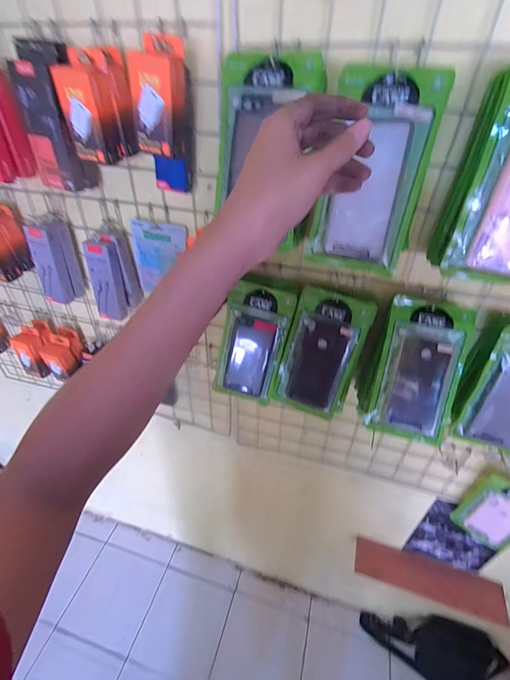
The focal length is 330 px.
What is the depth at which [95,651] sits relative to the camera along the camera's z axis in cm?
114.9

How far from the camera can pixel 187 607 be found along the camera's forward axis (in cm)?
127.0

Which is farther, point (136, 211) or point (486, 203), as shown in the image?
point (136, 211)

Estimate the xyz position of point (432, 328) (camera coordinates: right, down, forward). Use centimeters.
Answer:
(25.8, -1.6, 48.6)

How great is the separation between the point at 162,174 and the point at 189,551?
1456 millimetres

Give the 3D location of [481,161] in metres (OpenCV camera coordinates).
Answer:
(0.244, -0.193, 0.359)

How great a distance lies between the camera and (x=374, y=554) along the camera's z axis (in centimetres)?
98.0

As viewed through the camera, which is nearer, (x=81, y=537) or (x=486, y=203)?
(x=486, y=203)

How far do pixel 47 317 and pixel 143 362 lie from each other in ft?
2.30

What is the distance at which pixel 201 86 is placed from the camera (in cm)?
46.5

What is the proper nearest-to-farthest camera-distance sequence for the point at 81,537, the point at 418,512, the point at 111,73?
the point at 111,73 → the point at 418,512 → the point at 81,537

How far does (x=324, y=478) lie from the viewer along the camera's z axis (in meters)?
0.93

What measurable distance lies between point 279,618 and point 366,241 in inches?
57.17

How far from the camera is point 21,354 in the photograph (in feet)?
2.62

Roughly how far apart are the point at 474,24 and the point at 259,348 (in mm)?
470

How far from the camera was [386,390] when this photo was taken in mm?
507

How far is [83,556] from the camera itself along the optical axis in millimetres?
1372

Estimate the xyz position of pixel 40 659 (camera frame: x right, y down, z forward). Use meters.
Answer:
(-0.718, 1.069, 1.114)

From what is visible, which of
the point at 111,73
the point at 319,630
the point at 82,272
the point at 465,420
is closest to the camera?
the point at 111,73

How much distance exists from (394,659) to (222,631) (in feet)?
2.04

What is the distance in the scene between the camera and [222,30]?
1.373 ft

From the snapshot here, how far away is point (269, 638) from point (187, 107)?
1.61 m

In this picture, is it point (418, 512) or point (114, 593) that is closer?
point (418, 512)
